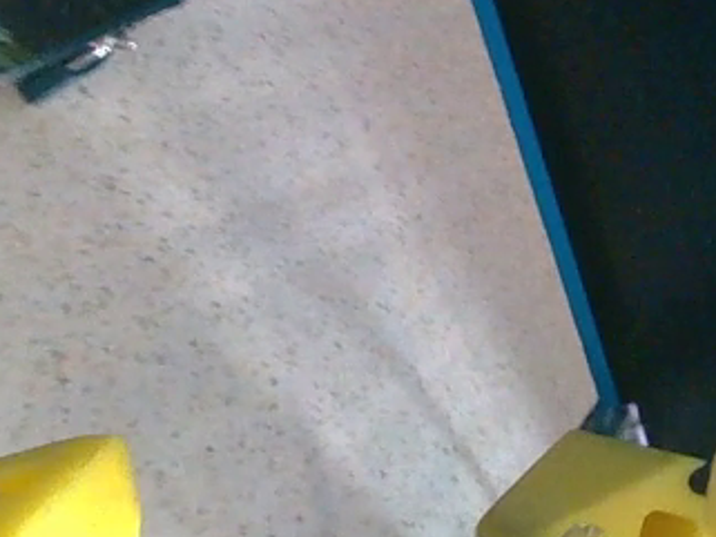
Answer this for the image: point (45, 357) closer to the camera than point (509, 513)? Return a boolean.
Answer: False
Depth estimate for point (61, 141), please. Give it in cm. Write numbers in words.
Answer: Thirty-one centimetres
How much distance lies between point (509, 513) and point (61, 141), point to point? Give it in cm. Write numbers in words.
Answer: Twenty-two centimetres
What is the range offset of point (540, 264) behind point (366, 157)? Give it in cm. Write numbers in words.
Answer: Sixteen centimetres
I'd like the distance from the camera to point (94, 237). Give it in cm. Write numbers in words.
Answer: Thirty-two centimetres
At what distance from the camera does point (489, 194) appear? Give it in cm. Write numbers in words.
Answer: Fifty-nine centimetres
